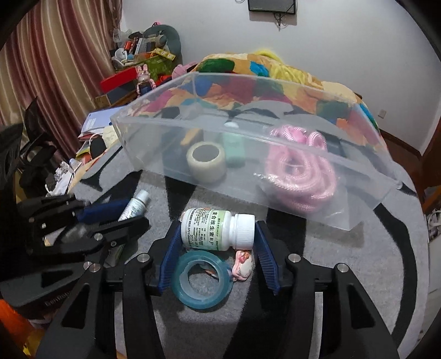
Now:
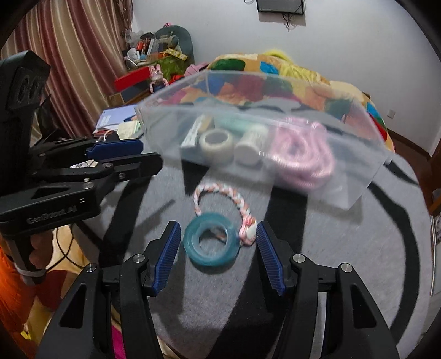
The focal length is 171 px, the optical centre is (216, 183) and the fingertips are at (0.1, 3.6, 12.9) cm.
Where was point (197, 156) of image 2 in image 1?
[183, 173]
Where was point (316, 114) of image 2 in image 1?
[311, 119]
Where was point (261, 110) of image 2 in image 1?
[253, 115]
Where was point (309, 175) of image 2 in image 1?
[309, 198]
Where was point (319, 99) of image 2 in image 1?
[311, 100]
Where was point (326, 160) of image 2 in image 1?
[328, 180]
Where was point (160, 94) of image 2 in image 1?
[145, 97]
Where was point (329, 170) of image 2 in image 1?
[331, 191]
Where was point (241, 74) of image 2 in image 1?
[230, 75]
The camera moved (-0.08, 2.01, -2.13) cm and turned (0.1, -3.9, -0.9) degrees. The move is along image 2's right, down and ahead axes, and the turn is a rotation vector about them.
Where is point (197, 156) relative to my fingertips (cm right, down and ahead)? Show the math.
Match in image 1: (183, 173)
Lens distortion: small
Without the rotation = (183, 173) rotated by (-0.1, 3.9, 0.9) degrees = (195, 173)
Disparity in y = 173 - 156 = 17 px
Pixels from centre = 173 - 183 = -10 px
Depth = (focal length * move down - pixels from centre * move ahead) / disparity = (171 * 2.01 - (-10) * (-2.13)) / 17 = (343.71 - 21.3) / 17 = 322.41 / 17 = 19.0 cm
Right of the camera = (x - centre x) * depth / focal length = (197 - 216) * 19.0 / 171 = -2.1 cm
Down from the camera = (y - centre y) * depth / focal length = (156 - 183) * 19.0 / 171 = -3.0 cm
Offset = (right, down, depth) - fingertips = (-2.1, -3.0, 19.0) - (0.1, 3.6, 12.9) = (-2.2, -6.6, 6.1) cm
Between the fingers? no
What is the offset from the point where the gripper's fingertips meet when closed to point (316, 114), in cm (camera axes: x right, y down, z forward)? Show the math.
Match in image 1: (311, 119)
Lens distortion: too large to triangulate
Estimated depth ≈ 21.7 cm
Right of the camera ≈ 15.7 cm
Down from the camera ≈ -10.7 cm
Offset = (right, down, depth) - fingertips = (15.7, -10.7, 21.7) - (0.1, 3.6, 12.9) = (15.6, -14.3, 8.8) cm
Between the fingers? no
